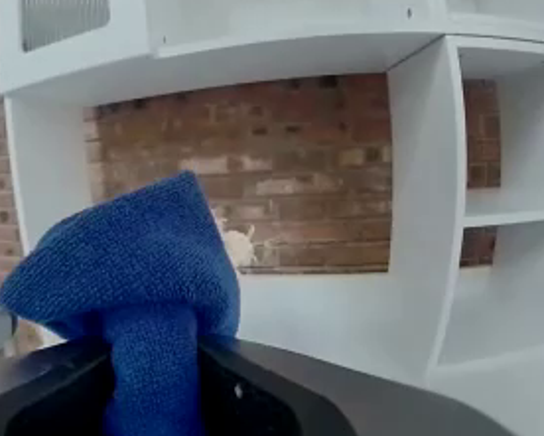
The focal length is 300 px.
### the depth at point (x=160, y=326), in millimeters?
82 millimeters

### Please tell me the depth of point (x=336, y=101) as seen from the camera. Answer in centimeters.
67.2 centimeters

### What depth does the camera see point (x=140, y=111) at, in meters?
0.652 meters

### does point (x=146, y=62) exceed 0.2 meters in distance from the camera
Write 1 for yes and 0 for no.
1

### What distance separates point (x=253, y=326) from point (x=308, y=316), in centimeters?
12.5 centimeters

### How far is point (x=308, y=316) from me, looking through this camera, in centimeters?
67.0 centimeters

